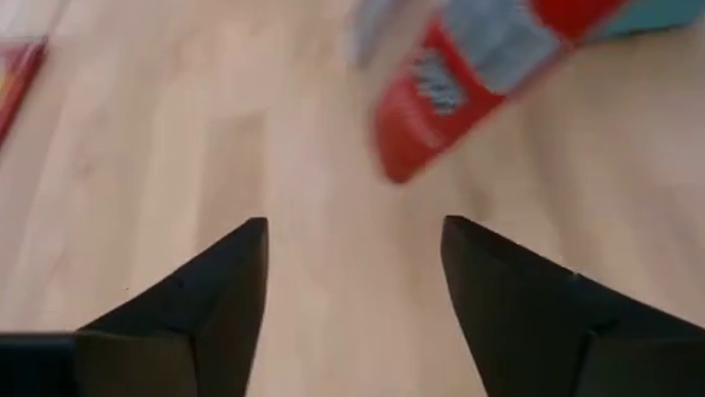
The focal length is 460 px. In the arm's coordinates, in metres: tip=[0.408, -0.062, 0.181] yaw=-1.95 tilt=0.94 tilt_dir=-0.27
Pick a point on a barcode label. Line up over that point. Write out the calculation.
Barcode label: at (518, 49)
Spot straight below the gripper: (381, 374)
Gap right in the picture: about 0.049 m
Gap up in the picture: about 0.055 m
Picture right, in the arm's axes = (cos(yaw), sin(yaw)) = (cos(-1.95), sin(-1.95)) = (-0.370, -0.929)
Picture up, in the arm's axes = (-sin(yaw), cos(yaw)) = (0.929, -0.370)
Move = gap right * picture right + gap up * picture up = 0.049 * (-0.370, -0.929) + 0.055 * (0.929, -0.370) = (0.033, -0.066) m
New position = tip + move = (0.408, -0.062) + (0.033, -0.066) = (0.441, -0.128) m
Length of the move = sqrt(0.033^2 + (-0.066)^2) = 0.074 m
Lined up before the move (within 0.02 m)? 0.074 >= 0.02, so no
